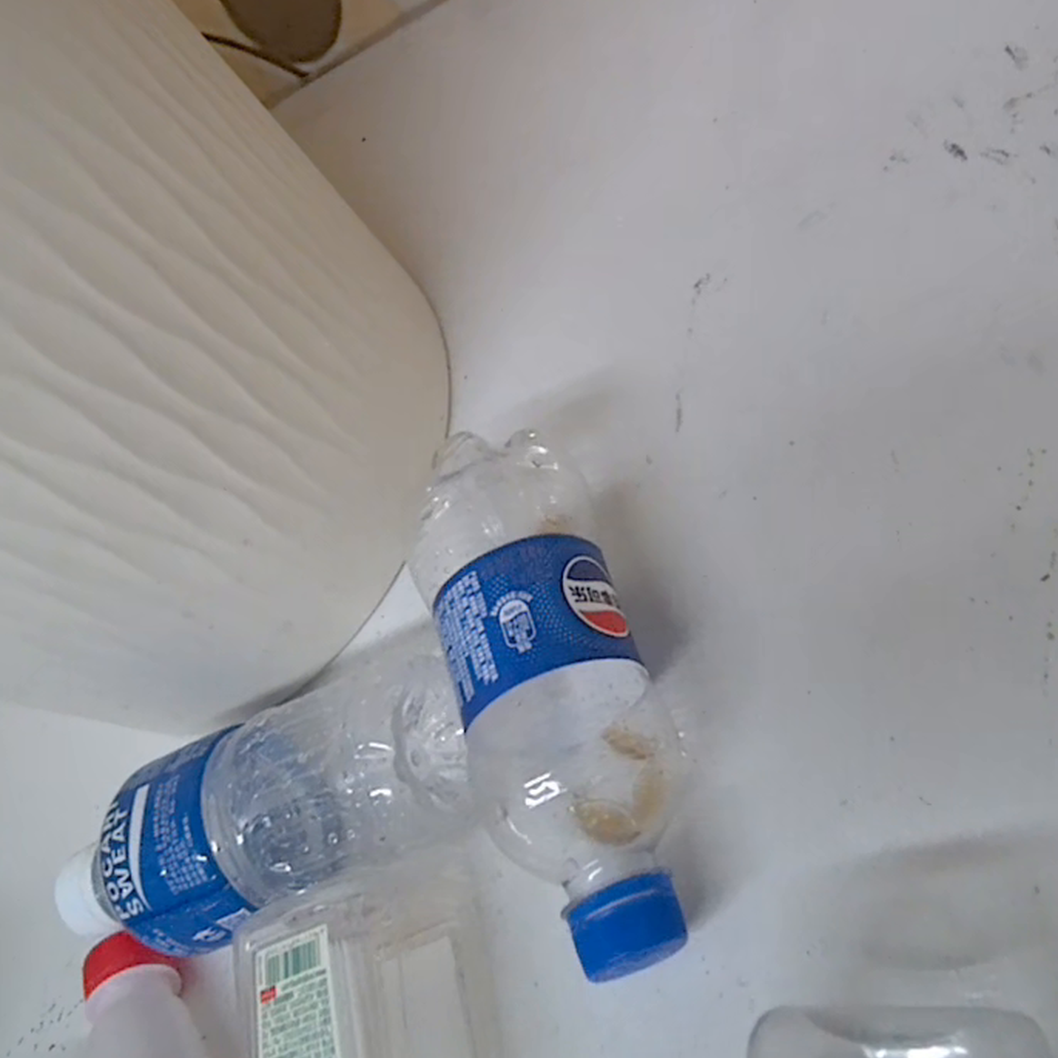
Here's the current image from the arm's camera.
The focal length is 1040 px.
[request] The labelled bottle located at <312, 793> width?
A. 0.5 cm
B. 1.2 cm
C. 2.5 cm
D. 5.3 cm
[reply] D. 5.3 cm
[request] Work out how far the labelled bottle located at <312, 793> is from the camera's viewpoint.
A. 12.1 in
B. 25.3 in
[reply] A. 12.1 in
